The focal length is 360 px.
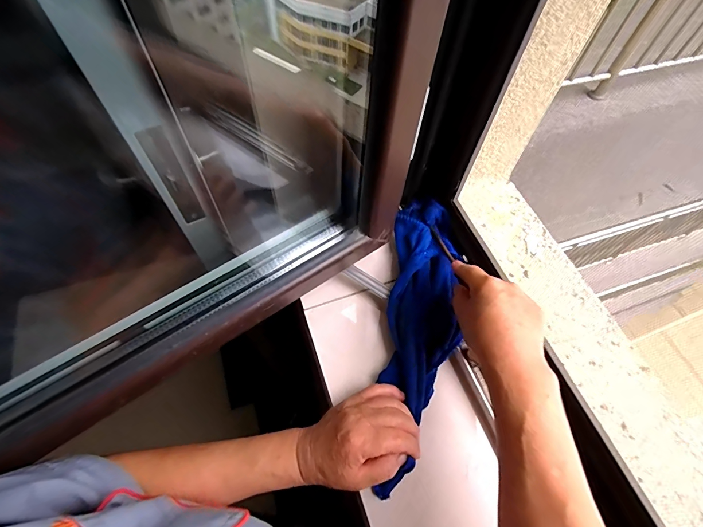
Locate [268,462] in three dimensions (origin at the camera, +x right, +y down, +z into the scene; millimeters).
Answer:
(-79, 189, 341)

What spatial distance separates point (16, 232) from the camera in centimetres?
35.0

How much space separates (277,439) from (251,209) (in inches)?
11.75

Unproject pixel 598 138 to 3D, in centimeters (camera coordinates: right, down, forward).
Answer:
(124.1, -62.6, 180.0)

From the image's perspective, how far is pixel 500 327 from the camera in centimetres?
30.3

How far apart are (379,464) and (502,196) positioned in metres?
0.43

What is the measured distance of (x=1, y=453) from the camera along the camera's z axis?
0.29 metres

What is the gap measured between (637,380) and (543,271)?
168 millimetres

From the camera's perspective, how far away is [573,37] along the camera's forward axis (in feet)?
1.31

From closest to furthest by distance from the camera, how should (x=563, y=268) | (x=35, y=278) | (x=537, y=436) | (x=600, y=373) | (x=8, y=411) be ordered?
(x=537, y=436) → (x=8, y=411) → (x=35, y=278) → (x=600, y=373) → (x=563, y=268)

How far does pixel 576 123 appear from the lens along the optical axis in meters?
1.66

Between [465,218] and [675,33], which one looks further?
[675,33]

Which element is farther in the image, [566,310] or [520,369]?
[566,310]

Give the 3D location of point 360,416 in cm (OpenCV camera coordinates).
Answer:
(0.8, 14.6, 34.2)

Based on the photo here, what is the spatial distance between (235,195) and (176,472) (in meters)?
0.34

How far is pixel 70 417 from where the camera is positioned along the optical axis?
31.0cm

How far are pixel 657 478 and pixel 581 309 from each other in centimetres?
19.4

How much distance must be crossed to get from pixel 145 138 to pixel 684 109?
8.917 ft

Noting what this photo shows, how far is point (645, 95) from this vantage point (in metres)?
1.81

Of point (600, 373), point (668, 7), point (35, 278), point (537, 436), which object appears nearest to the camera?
point (537, 436)

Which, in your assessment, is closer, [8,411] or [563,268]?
[8,411]

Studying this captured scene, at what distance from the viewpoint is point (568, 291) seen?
49.4cm

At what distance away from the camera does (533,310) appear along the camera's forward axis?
0.33m
